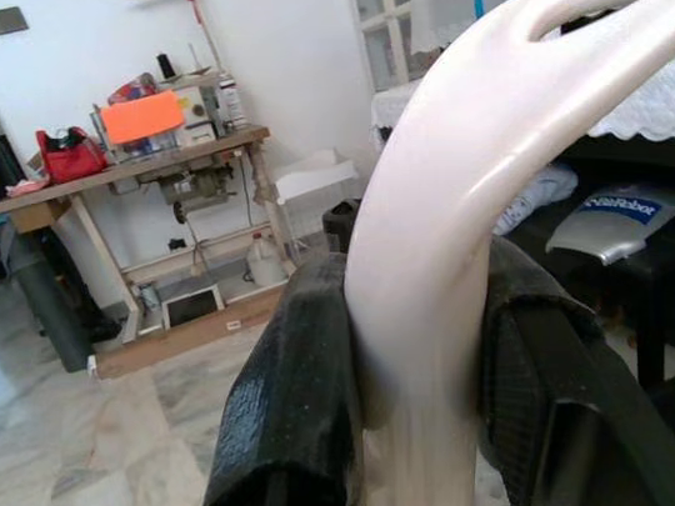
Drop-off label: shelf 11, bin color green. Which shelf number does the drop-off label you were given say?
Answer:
Shelf 11
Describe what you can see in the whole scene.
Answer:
You are in a room with white walls and a pale marble-like floor, with a smooth, pale, curved handle between your black gripper fingers. On the left, a wooden work table with a sewing machine stands against the wall, with various items on and under it. On the right, there is a dark piece of furniture with a white cloth on top and some items on a lower level.
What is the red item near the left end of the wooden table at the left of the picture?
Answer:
A red bag
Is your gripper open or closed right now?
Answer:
It is closed around an object, with the fingers held apart by it.
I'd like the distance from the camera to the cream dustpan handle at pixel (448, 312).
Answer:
2.6in
